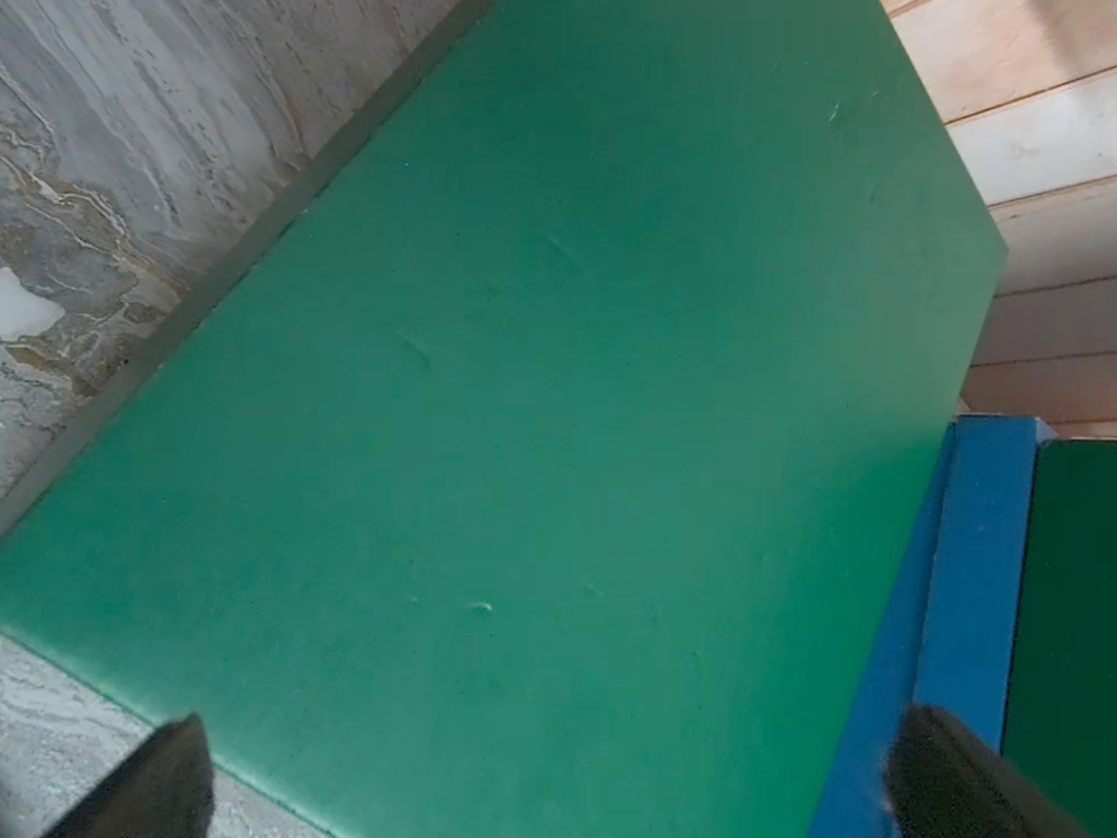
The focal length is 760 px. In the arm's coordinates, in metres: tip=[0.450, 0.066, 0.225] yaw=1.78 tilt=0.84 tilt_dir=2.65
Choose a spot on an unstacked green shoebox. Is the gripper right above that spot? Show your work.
Unstacked green shoebox: at (544, 386)
Where the gripper would land: (323, 612)
Gap right in the image ≈ 0.056 m
Gap up in the image ≈ 0.046 m
Image right, in the arm's axes = (cos(yaw), sin(yaw)) = (cos(1.78), sin(1.78)) = (-0.208, 0.978)
Image up, in the arm's axes = (-sin(yaw), cos(yaw)) = (-0.978, -0.208)
Move = gap right · image right + gap up · image up = 0.056 · (-0.208, 0.978) + 0.046 · (-0.978, -0.208) = (-0.057, 0.045) m
Target = tip + move = (0.450, 0.066) + (-0.057, 0.045) = (0.393, 0.111) m
Distance to move = √((-0.057)² + 0.045²) = 0.073 m
Lined up (within 0.02 m)? 0.073 ≥ 0.02, so no
